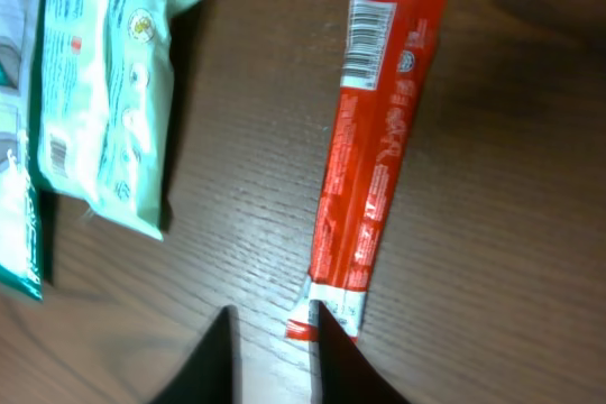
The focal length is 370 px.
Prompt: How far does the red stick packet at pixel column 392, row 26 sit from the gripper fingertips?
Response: ~11.9 cm

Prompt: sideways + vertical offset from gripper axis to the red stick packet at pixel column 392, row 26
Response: right 4.7 cm, up 7.4 cm

